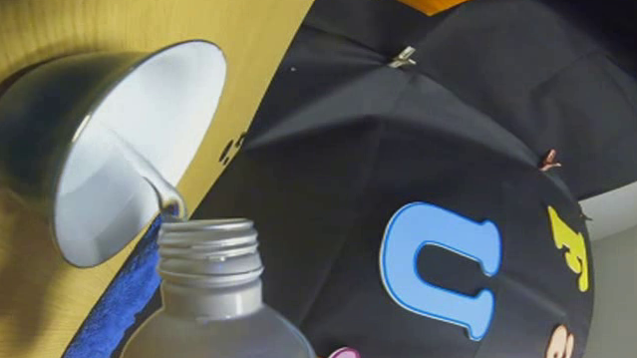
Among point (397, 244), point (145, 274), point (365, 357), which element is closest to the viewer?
point (145, 274)

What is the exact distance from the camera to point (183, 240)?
83 millimetres

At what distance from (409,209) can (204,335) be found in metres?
0.58

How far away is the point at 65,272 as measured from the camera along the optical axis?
6.08 inches

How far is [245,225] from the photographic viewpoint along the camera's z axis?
0.09m

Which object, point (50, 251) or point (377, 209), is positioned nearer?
point (50, 251)

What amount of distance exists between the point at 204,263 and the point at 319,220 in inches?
19.32

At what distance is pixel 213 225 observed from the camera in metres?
0.09

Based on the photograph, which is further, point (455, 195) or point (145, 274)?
point (455, 195)

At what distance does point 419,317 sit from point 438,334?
55 millimetres

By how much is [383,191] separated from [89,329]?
53.4cm

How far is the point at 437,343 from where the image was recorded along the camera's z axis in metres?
0.51

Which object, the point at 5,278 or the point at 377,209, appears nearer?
the point at 5,278

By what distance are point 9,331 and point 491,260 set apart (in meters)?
0.76

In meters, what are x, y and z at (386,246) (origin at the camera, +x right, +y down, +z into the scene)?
(0.128, 0.131, 0.587)

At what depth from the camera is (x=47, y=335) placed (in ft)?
0.48

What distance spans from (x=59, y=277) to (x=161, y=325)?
0.442 ft

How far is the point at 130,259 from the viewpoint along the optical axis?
0.26 metres

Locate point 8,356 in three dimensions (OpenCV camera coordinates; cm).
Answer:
(-18.1, 11.1, 9.9)

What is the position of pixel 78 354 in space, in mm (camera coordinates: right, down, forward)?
(-208, 171, 191)

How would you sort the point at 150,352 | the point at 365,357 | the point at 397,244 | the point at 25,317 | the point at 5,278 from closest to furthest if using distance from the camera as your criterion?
the point at 150,352
the point at 5,278
the point at 25,317
the point at 365,357
the point at 397,244

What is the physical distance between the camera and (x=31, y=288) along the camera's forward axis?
11.7cm

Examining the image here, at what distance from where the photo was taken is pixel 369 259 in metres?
0.57
